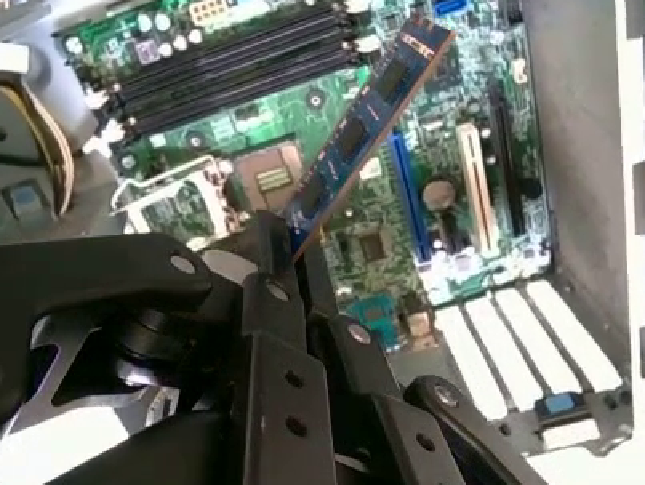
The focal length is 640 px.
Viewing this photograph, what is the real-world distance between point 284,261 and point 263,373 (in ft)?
0.173

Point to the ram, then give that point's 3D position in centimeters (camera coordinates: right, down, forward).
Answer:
(362, 136), at (0.9, -2.3, 14.3)

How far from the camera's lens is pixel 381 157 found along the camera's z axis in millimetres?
393

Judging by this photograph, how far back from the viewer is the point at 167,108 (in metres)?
0.360

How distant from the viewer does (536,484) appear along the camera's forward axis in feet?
0.338

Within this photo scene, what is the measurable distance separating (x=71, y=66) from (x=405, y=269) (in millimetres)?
245

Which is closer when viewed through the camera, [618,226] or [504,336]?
[618,226]

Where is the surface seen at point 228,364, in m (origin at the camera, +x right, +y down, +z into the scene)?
(-0.015, 0.020, 0.101)

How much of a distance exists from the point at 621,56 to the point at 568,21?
9.8cm

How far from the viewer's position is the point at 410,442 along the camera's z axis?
0.295 ft

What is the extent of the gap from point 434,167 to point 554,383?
14.3 cm

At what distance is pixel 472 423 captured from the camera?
11.3cm

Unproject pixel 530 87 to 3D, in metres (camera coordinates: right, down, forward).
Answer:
(0.118, -0.089, 0.382)

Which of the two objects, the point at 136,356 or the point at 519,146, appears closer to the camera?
the point at 136,356

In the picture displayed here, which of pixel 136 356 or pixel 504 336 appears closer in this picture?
pixel 136 356

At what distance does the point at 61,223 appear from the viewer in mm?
360

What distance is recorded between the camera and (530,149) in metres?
0.400

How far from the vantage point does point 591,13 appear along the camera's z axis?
0.940 feet
